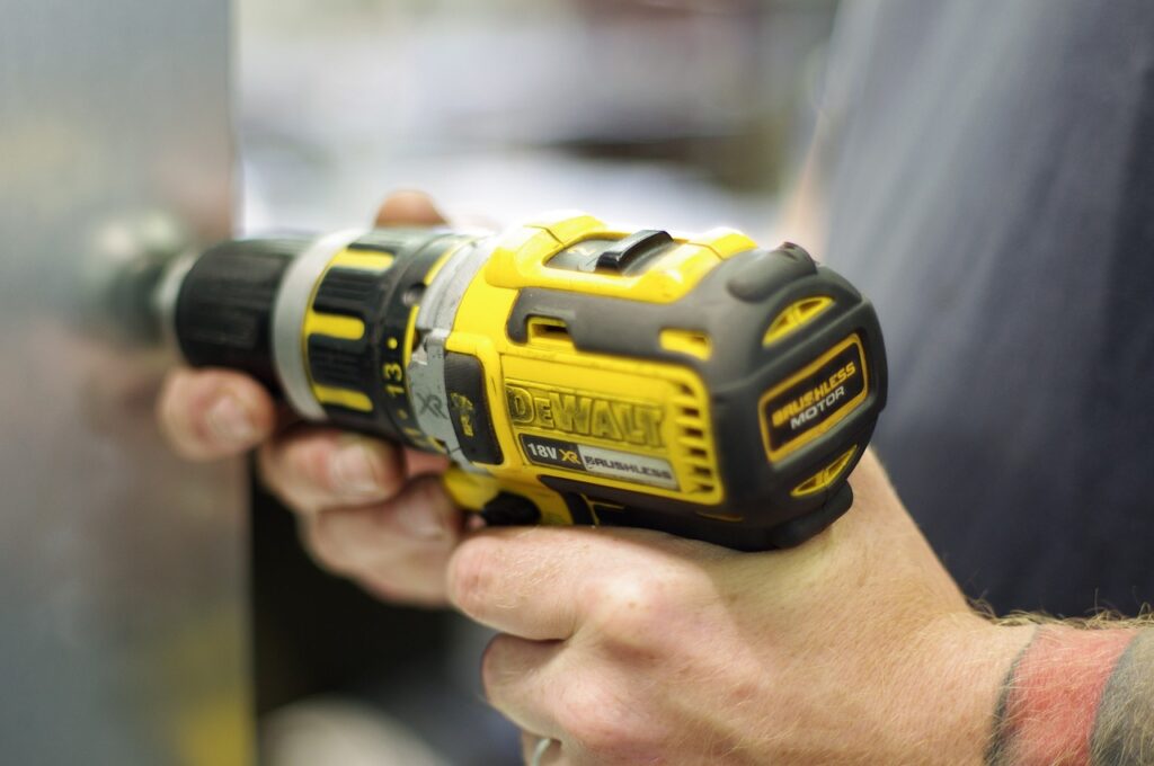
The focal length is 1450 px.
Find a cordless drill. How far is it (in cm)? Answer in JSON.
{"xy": [565, 364], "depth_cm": 35.7}
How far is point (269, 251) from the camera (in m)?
0.45
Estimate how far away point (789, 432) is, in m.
0.35
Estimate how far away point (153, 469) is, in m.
0.48
